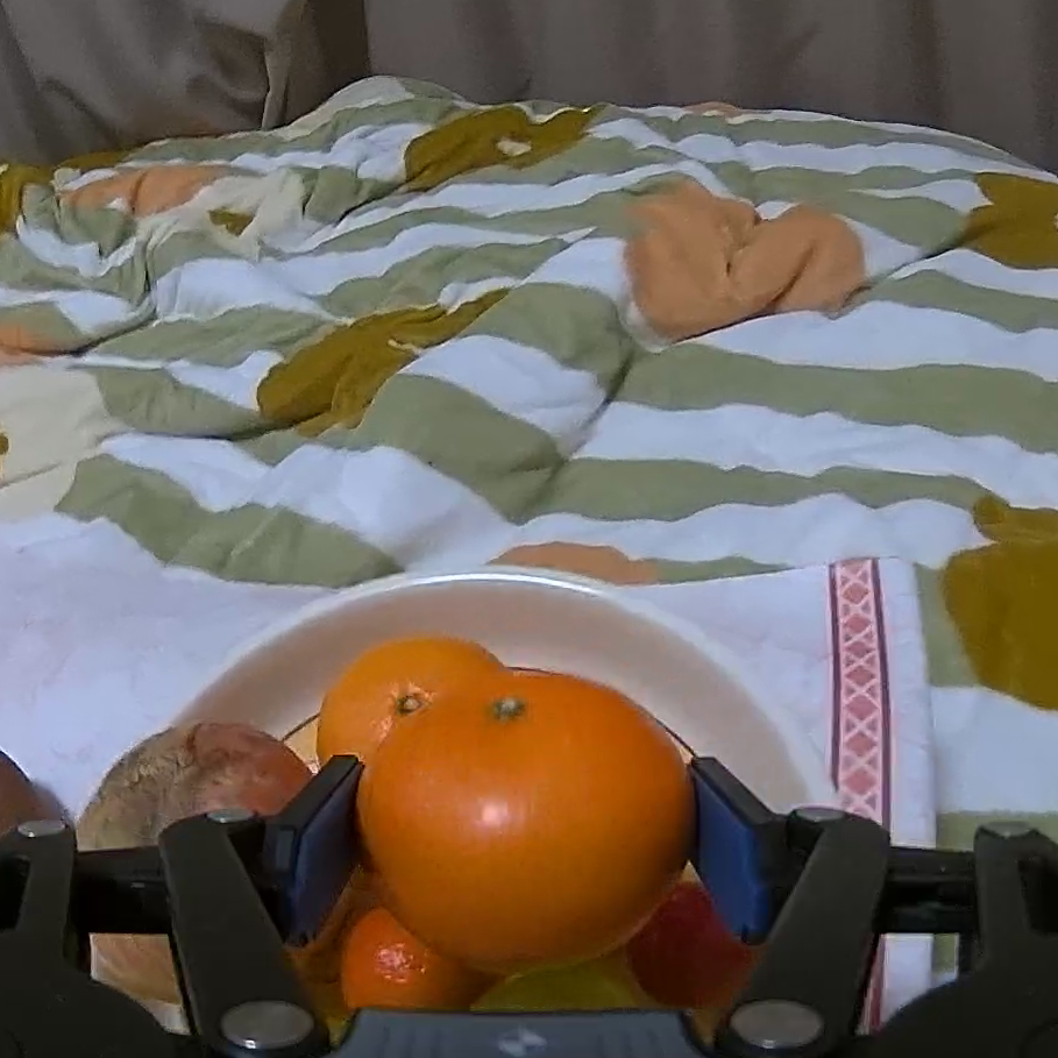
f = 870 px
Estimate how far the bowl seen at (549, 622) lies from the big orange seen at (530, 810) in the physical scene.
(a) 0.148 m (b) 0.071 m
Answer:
(a)
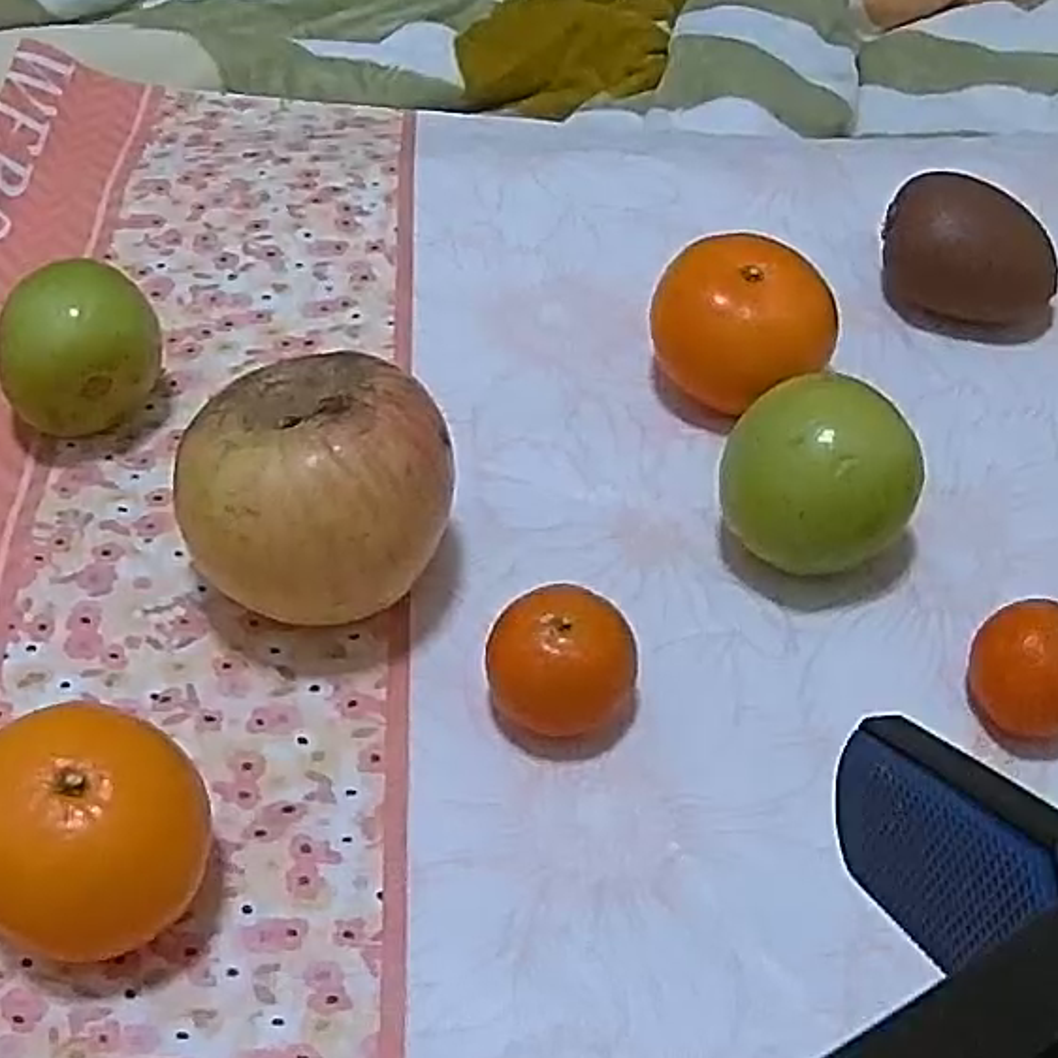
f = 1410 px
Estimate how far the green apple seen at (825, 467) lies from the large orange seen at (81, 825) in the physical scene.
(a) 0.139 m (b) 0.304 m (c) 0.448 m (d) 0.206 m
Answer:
(d)
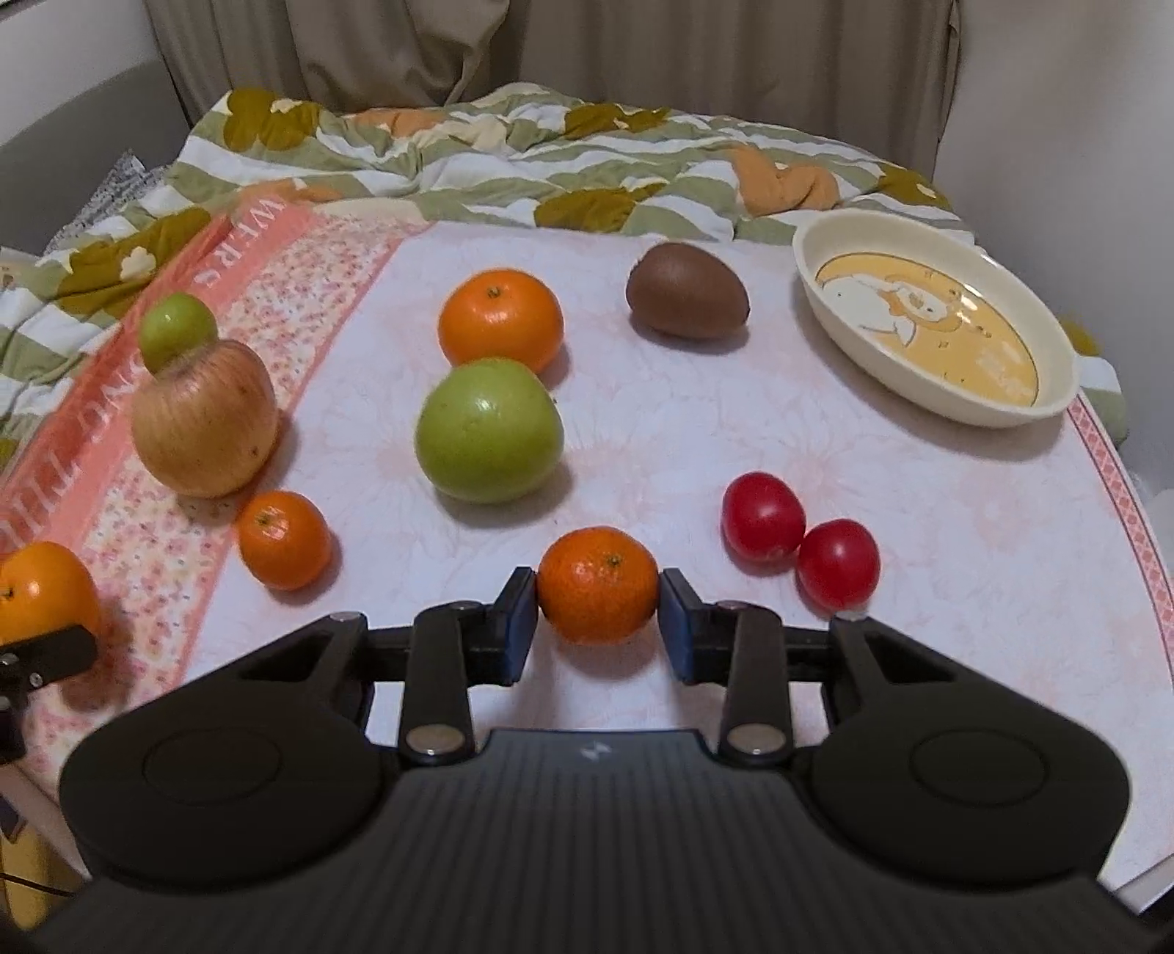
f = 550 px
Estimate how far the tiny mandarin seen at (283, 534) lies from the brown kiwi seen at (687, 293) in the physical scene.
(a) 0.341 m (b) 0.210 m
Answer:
(b)
